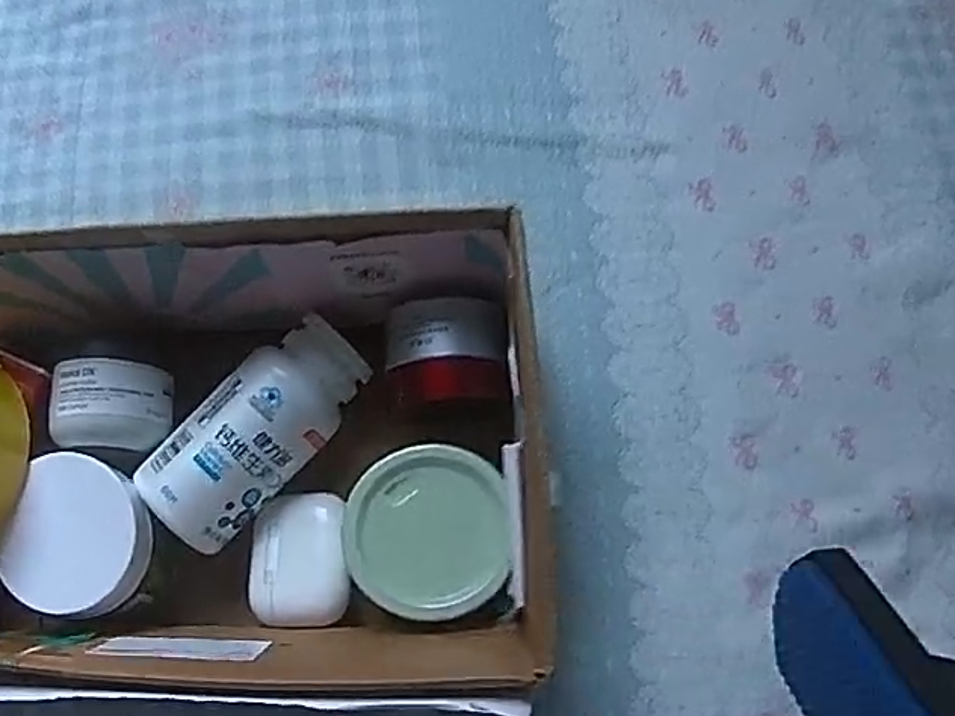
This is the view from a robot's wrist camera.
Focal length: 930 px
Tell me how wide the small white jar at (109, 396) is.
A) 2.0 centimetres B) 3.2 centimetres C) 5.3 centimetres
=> C
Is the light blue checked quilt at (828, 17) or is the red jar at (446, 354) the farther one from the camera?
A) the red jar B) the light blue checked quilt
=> B
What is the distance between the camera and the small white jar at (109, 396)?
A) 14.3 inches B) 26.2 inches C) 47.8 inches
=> A
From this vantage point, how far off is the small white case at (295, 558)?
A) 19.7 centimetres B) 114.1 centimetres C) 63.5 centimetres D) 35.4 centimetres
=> D
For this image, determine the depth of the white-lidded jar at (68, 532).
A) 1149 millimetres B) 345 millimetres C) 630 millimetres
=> B
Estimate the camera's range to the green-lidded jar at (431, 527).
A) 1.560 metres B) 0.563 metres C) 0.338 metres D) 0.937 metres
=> C
